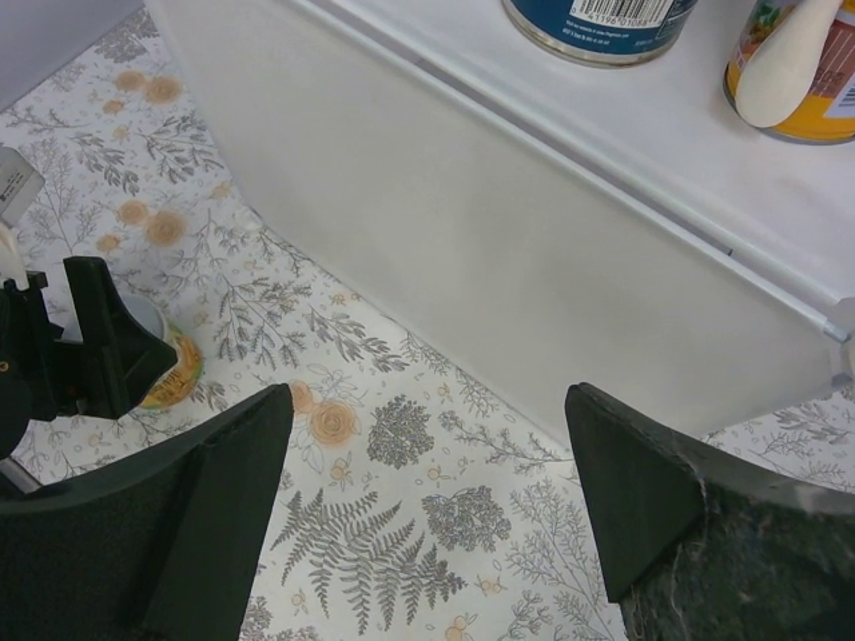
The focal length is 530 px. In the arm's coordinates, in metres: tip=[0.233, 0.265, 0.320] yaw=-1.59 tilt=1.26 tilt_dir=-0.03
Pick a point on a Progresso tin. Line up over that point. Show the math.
Progresso tin: at (592, 32)
Where the gripper would land: (424, 487)
Error right in the image: about 0.064 m
Error up in the image: about 0.147 m
Image right, in the arm's axes = (cos(yaw), sin(yaw)) = (cos(-1.59), sin(-1.59)) = (-0.019, -1.000)
Image up, in the arm's axes = (-sin(yaw), cos(yaw)) = (1.000, -0.019)
Move = error right * image right + error up * image up = 0.064 * (-0.019, -1.000) + 0.147 * (1.000, -0.019) = (0.146, -0.067) m
Target = tip + move = (0.233, 0.265) + (0.146, -0.067) = (0.379, 0.198) m
Length of the move = sqrt(0.146^2 + (-0.067)^2) = 0.161 m
Lined up before the move (within 0.02 m)? 0.161 >= 0.02, so no
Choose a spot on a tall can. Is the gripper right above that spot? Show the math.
Tall can: at (823, 119)
Where the gripper would land: (424, 487)
Error right in the image: about 0.148 m
Error up in the image: about 0.107 m
Image right, in the arm's axes = (cos(yaw), sin(yaw)) = (cos(-1.59), sin(-1.59)) = (-0.019, -1.000)
Image up, in the arm's axes = (-sin(yaw), cos(yaw)) = (1.000, -0.019)
Move = error right * image right + error up * image up = 0.148 * (-0.019, -1.000) + 0.107 * (1.000, -0.019) = (0.104, -0.150) m
Target = tip + move = (0.233, 0.265) + (0.104, -0.150) = (0.337, 0.115) m
Length of the move = sqrt(0.104^2 + (-0.150)^2) = 0.183 m
Lined up (within 0.02 m)? 0.183 >= 0.02, so no
